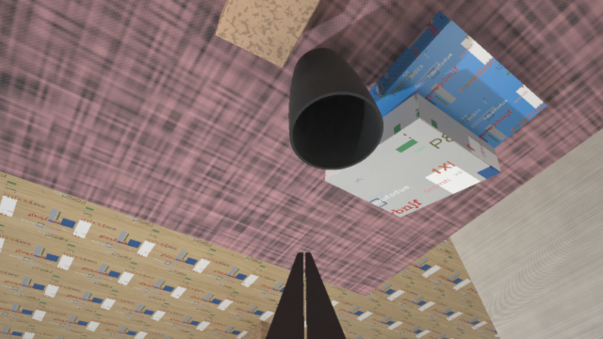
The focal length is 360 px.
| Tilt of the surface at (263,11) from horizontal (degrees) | 0° |
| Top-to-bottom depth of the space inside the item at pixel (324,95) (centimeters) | 6.1cm |
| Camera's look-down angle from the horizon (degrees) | 49° |
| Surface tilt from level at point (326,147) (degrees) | 87° |
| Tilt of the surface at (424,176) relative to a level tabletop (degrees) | 17° |
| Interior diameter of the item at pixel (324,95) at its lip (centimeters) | 4.4cm |
